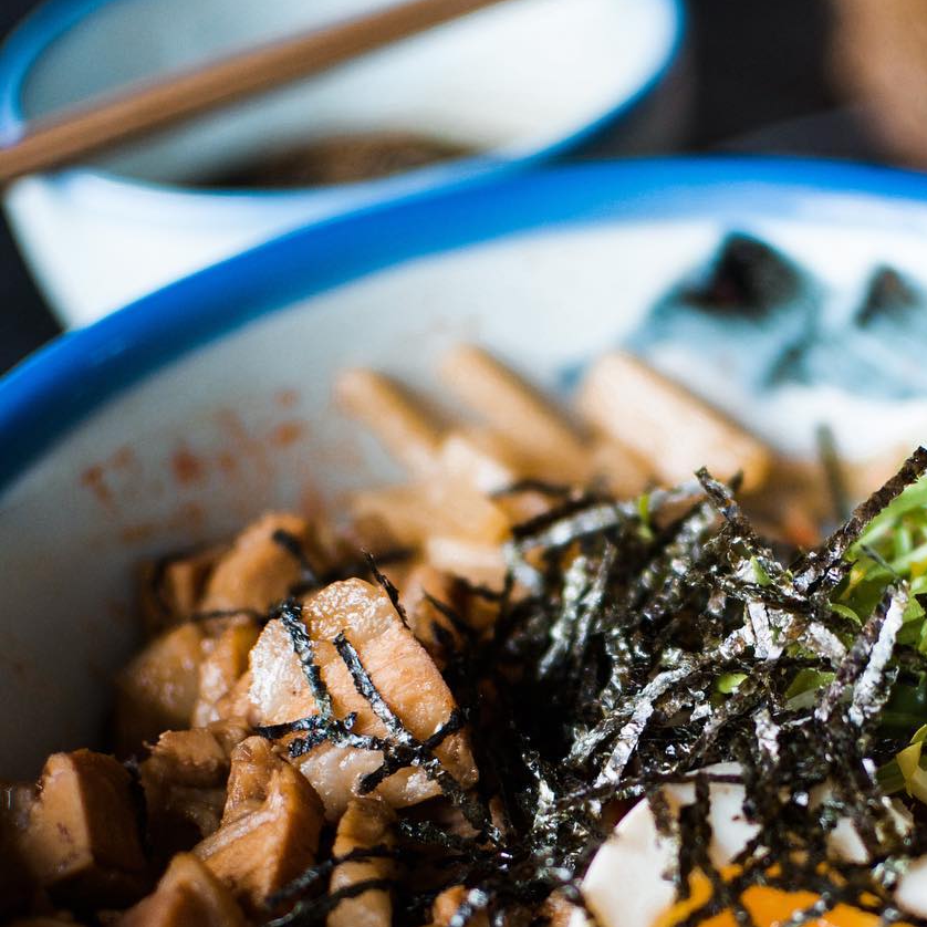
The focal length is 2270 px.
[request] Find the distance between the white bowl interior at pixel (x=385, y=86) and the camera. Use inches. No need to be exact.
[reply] I'd estimate 17 inches.
